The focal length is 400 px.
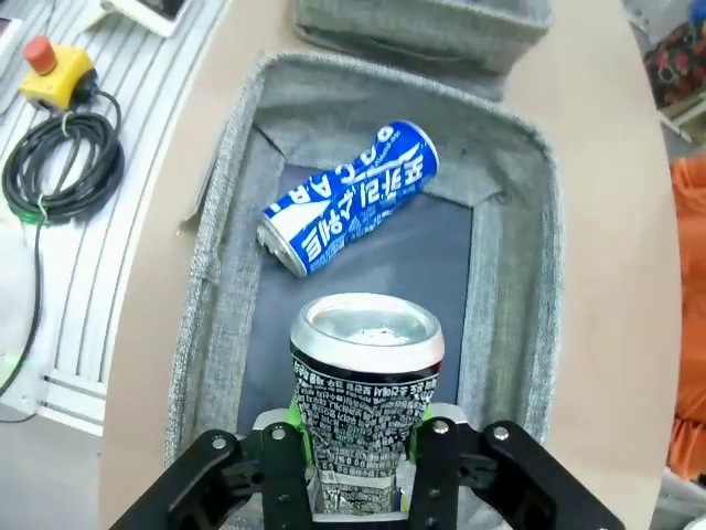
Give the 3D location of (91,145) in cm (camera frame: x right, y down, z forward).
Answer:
(-31.1, -15.2, 38.2)

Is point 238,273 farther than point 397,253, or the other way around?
point 397,253

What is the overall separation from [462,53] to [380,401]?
1.027ft

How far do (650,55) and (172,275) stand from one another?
1446 mm

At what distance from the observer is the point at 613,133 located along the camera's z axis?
1.324ft

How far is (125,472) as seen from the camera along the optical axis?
23.4 centimetres

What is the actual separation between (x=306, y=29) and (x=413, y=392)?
330 mm

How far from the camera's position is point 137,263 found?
0.27m

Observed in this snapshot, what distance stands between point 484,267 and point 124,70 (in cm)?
50.7

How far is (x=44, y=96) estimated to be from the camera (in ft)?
1.13

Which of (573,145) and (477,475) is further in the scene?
(573,145)

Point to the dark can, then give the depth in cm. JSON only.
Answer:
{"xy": [365, 381], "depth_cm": 9.8}

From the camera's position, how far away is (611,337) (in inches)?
13.53

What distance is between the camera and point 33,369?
330 mm

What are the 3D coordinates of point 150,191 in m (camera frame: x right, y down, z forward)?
(-0.231, -0.093, 0.407)

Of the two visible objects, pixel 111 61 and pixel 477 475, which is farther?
pixel 111 61

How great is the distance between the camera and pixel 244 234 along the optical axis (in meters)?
0.28

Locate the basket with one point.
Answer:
(210, 299)

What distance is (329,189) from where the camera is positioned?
0.828ft
